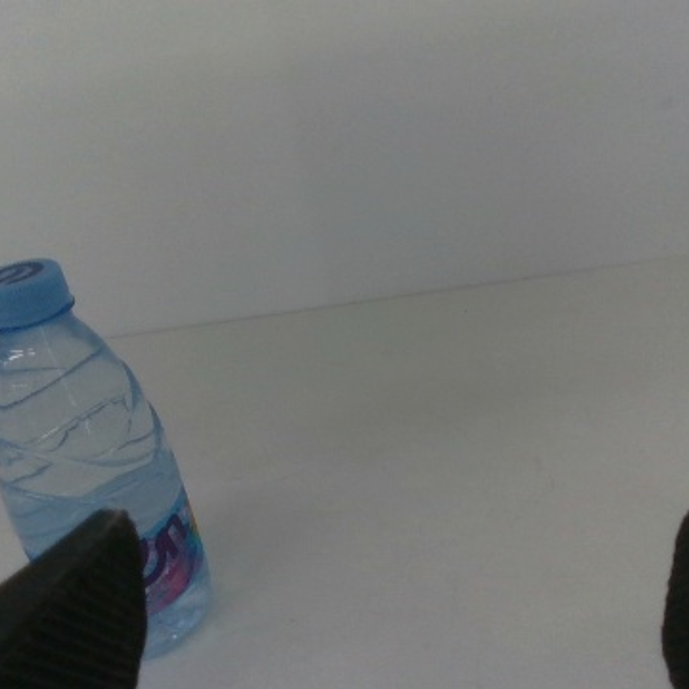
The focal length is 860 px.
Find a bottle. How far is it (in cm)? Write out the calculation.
Location: (85, 460)
Opposite edges: (1, 492), (162, 426)
Span in the image = √((162 - 1)² + (492 - 426)²) = 174 px
Real span ≈ 6.3 cm
Distance from the camera = focal length · real span / span in the image = 860 · 6.3 / 174 = 31.1 cm
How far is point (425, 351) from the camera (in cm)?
56.4
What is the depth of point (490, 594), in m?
0.355
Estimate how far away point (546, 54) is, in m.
0.558
